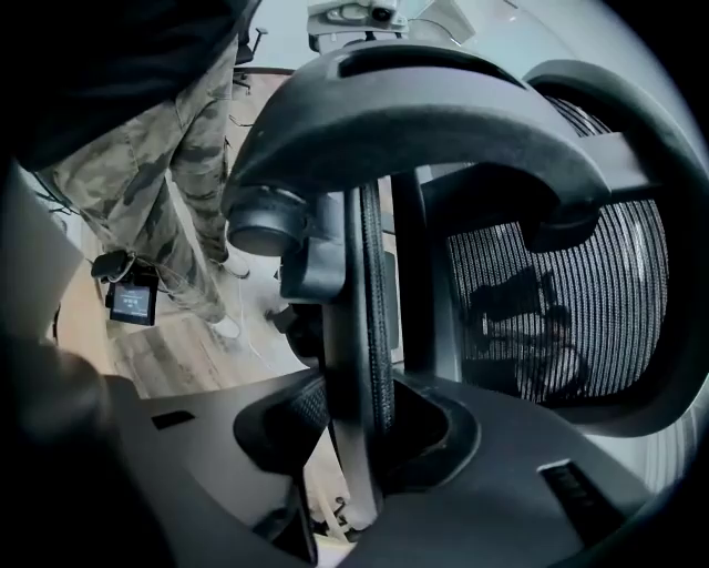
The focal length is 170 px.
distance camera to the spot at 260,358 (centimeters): 91
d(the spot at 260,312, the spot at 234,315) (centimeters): 16
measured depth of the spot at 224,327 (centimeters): 83
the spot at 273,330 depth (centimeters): 98
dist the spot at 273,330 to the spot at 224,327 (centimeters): 30
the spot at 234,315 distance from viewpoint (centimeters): 87
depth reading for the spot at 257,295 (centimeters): 96
